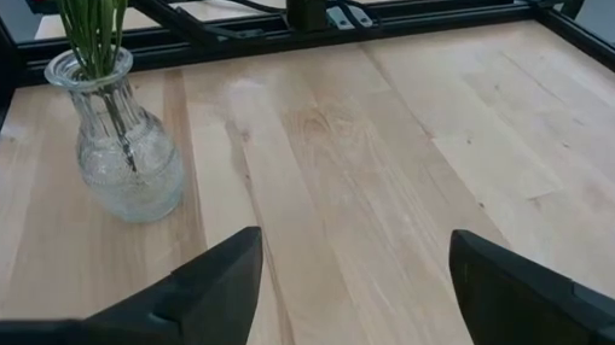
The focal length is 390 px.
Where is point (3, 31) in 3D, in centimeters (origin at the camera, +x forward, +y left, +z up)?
(41.9, 31.9, 14.7)

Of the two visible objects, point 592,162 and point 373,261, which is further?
point 592,162

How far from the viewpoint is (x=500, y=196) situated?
34.6 centimetres

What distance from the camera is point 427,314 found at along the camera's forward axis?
0.27 metres

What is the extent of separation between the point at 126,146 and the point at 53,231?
11.5cm

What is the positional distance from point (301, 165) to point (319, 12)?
239mm

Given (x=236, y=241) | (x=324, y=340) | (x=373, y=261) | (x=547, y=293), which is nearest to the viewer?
(x=547, y=293)

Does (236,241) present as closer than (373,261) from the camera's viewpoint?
Yes

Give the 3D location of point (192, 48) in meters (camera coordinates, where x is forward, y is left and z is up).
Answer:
(0.485, 0.140, 0.152)

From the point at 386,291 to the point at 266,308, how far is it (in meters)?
0.09

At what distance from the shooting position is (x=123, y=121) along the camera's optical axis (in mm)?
264

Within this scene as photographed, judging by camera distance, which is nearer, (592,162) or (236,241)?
(236,241)

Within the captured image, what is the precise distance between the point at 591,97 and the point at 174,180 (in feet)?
1.56

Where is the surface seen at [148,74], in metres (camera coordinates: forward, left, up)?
(0.477, 0.191, 0.118)

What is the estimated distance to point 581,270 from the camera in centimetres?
29.5

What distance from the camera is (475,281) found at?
0.293 feet

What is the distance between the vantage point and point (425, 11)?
0.58 meters

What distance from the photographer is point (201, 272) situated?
75mm

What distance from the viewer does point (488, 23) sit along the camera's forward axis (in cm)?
57.6

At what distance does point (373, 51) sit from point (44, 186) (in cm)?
40.2

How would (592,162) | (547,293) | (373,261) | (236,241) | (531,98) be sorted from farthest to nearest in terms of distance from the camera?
(531,98), (592,162), (373,261), (236,241), (547,293)

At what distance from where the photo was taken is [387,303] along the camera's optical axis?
0.28 metres

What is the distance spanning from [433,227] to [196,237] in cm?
19.4
